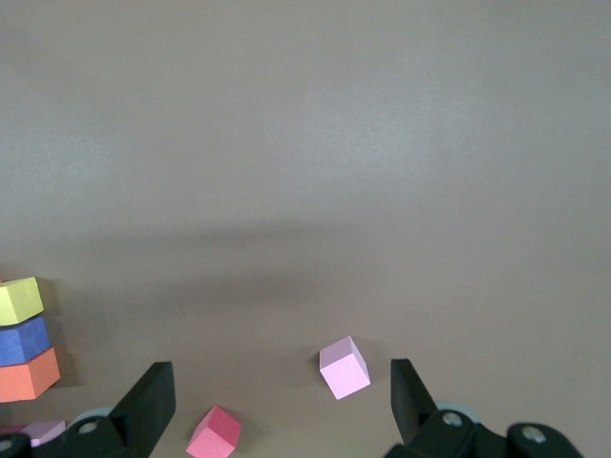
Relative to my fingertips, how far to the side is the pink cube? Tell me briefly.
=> From here, 0.071 m to the right.
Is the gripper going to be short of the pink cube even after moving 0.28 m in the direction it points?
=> Yes
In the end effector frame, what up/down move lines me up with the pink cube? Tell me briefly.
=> 0.202 m down in the tool frame.
